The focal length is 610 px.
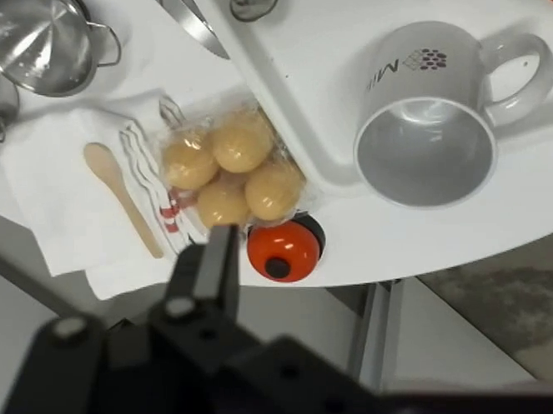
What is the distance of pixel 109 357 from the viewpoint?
10.8cm

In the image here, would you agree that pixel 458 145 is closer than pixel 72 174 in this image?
Yes

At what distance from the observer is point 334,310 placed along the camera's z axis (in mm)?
1716

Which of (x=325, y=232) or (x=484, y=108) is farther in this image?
(x=325, y=232)

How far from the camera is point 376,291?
176.4cm

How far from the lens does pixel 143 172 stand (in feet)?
1.662

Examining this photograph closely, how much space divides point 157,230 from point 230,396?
1.556 ft

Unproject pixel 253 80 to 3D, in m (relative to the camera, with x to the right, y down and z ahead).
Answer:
(-0.017, -0.091, 0.432)

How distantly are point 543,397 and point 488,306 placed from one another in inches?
69.53

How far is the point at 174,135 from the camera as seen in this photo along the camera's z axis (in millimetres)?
479

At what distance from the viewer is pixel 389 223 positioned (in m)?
0.527

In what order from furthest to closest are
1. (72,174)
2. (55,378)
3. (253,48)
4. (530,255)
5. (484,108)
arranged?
1. (530,255)
2. (72,174)
3. (253,48)
4. (484,108)
5. (55,378)

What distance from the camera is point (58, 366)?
10.2cm

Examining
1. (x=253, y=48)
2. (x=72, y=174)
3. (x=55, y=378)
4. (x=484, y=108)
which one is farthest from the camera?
(x=72, y=174)

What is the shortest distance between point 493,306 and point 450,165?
58.49 inches

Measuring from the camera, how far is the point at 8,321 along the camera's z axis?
1020 millimetres

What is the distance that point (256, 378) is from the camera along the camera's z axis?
3.61 inches

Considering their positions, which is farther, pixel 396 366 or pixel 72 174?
pixel 396 366

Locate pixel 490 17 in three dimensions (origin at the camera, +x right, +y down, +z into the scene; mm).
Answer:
(137, -122, 385)

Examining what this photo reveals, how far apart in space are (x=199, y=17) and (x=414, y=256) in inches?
10.86

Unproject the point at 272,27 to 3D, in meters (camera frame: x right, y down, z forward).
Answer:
(-0.003, -0.127, 0.427)

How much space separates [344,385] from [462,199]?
0.290 meters
